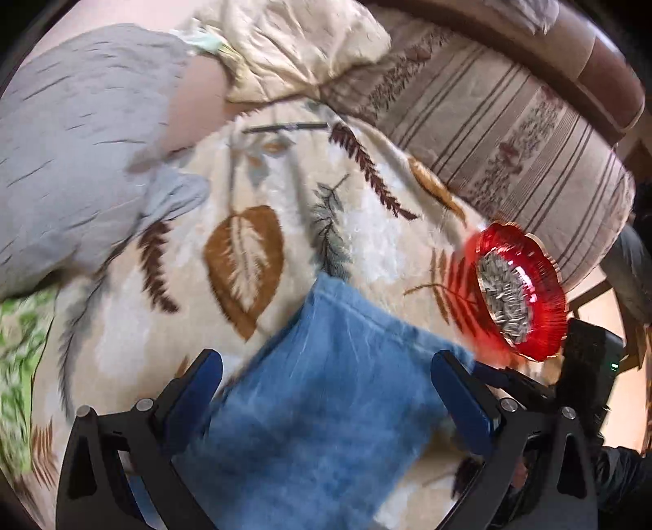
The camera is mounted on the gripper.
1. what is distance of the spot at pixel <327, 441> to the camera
171 mm
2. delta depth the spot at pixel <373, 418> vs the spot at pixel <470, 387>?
101 mm
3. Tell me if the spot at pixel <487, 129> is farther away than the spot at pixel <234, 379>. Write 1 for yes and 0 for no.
1
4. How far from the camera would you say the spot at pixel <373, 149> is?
392 mm
